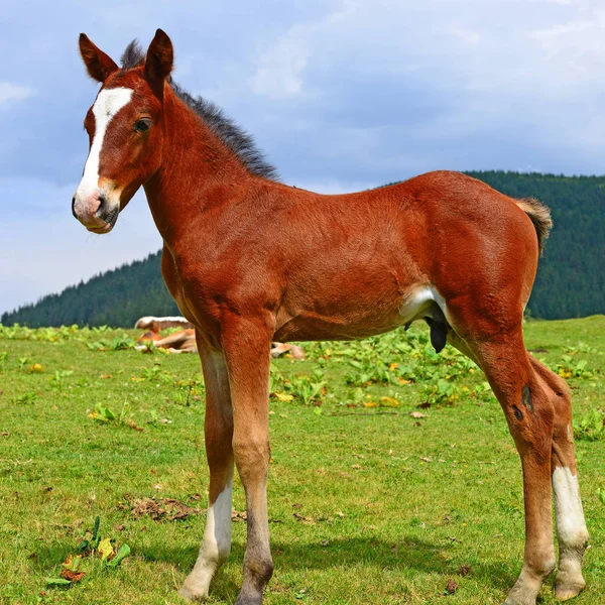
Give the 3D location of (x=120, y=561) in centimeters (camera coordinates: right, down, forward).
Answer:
(-148, 210, 616)

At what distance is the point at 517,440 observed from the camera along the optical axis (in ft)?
18.5

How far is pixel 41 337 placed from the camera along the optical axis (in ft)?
68.8

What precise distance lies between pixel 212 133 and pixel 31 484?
454cm

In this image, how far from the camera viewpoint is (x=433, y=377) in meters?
14.8

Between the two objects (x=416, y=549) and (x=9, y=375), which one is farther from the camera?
(x=9, y=375)

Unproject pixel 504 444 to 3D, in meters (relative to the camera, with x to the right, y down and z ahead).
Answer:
(2.81, 1.97, 10.52)

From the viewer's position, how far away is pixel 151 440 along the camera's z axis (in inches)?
402

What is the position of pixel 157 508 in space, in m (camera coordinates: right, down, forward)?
(-1.43, 2.04, 7.49)

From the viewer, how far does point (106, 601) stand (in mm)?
5496

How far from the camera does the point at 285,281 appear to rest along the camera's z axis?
5422 millimetres

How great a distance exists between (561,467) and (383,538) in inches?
74.8

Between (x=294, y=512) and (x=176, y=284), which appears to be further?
(x=294, y=512)

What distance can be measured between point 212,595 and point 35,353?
12.7 metres

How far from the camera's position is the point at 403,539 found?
7.03 meters

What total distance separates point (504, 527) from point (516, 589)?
72.3 inches

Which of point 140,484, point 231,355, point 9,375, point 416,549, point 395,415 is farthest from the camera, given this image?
point 9,375

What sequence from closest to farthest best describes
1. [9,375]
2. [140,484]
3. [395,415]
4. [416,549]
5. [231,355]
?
1. [231,355]
2. [416,549]
3. [140,484]
4. [395,415]
5. [9,375]

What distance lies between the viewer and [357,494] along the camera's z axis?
831 cm

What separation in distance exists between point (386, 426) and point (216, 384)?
613 centimetres

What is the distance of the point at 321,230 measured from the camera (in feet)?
18.3

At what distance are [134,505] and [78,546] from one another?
1.14 meters

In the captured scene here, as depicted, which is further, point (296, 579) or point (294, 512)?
point (294, 512)
